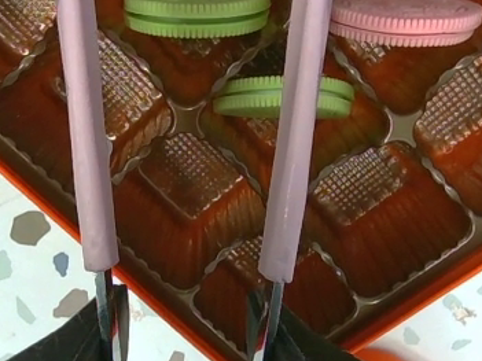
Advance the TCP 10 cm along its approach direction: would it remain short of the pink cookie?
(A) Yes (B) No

B

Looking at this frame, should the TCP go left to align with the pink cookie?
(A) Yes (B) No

B

